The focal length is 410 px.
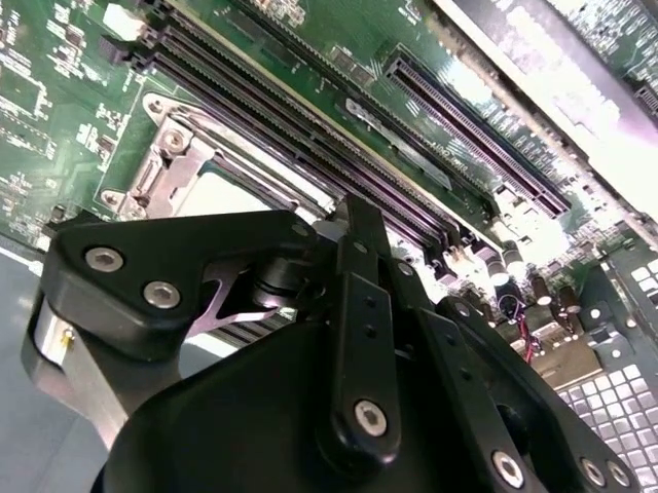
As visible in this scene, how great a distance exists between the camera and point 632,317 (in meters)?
0.168

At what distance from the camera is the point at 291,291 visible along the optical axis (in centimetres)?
11.4

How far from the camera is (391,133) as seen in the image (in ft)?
0.463

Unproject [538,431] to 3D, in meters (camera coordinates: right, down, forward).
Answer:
(0.047, 0.042, 0.090)

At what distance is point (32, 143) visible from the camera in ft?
0.561

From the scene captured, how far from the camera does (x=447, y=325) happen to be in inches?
3.89

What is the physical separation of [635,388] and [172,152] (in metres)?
0.211

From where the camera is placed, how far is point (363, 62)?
13.8cm

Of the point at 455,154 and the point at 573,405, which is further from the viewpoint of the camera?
the point at 573,405

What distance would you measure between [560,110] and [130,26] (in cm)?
11.8

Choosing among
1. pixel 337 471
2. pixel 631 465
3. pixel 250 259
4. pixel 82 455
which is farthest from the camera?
pixel 82 455

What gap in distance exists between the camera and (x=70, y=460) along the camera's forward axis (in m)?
0.174

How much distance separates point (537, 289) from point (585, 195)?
0.050 m

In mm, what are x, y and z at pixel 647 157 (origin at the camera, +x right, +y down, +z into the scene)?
(61, -16, 77)

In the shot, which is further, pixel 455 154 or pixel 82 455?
pixel 82 455

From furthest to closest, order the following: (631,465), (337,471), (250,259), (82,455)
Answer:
(82,455)
(631,465)
(250,259)
(337,471)

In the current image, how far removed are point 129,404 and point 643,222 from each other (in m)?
0.108

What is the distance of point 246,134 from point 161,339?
104mm

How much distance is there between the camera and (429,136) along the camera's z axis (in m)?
0.153

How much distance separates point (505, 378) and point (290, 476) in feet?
0.216

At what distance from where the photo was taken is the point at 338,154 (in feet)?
0.512

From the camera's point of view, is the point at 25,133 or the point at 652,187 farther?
the point at 25,133

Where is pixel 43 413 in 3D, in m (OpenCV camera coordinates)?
(-0.126, 0.075, 0.178)
